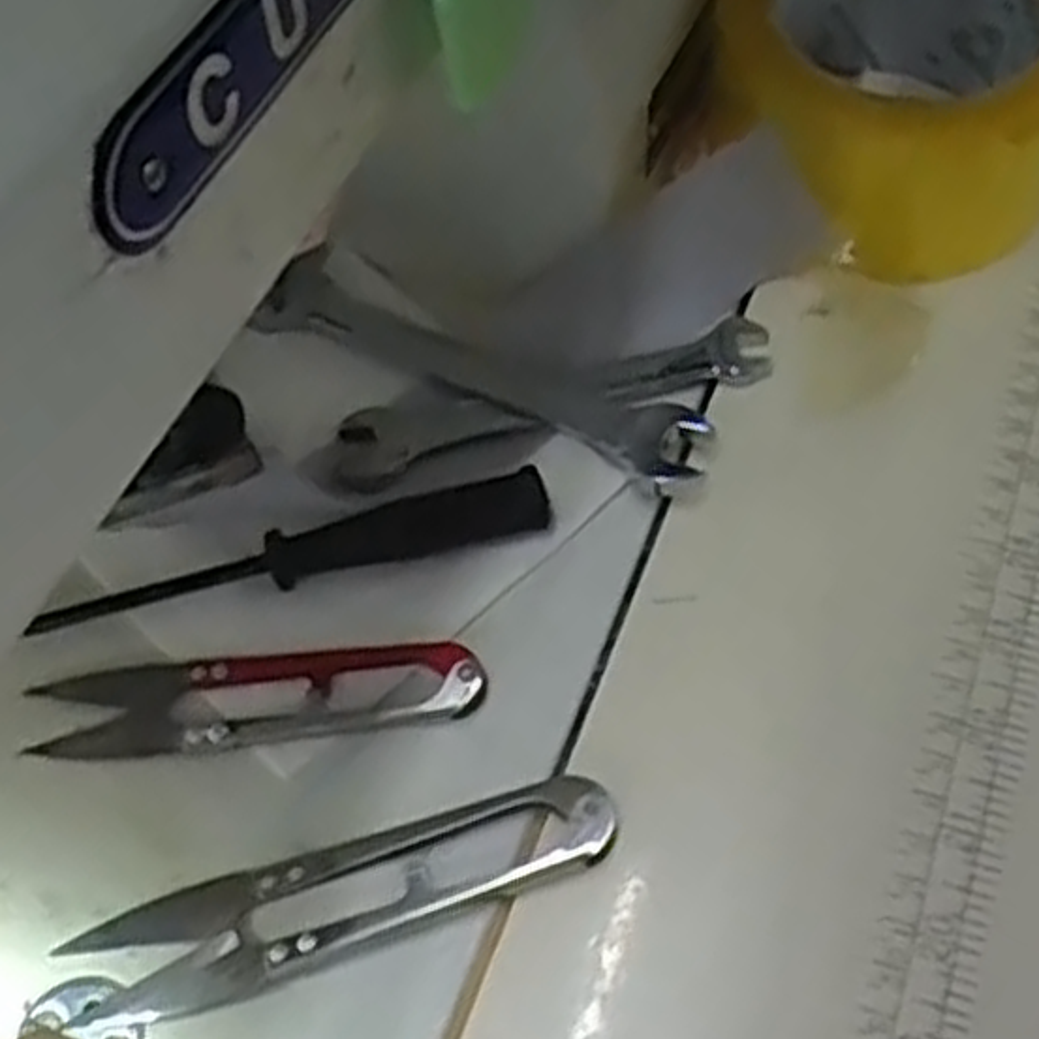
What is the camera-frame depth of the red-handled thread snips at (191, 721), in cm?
30.8
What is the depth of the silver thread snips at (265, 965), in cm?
28.4
